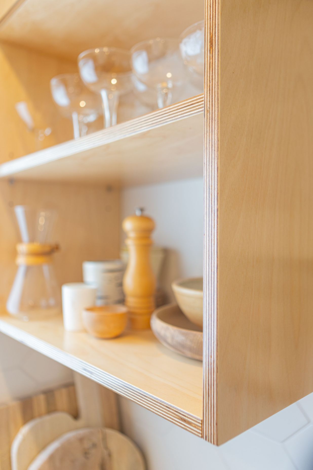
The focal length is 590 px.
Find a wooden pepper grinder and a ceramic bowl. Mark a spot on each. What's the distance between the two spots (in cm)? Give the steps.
Wooden pepper grinder: at (139, 270), depth ≈ 110.0 cm
Ceramic bowl: at (190, 298), depth ≈ 91.8 cm
Difference across the image ≈ 9.1 cm
Depth difference = 110.0 − 91.8 = 18.2 cm
Distance = √(difference across the image² + depth difference²) = √(9.1² + 18.2²) = 20.3 cm
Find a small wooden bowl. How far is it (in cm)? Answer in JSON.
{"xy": [177, 331], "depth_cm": 88.4}
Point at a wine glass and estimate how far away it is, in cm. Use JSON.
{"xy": [107, 77], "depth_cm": 98.0}
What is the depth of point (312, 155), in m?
0.796
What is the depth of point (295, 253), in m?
0.778
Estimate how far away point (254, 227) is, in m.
0.720
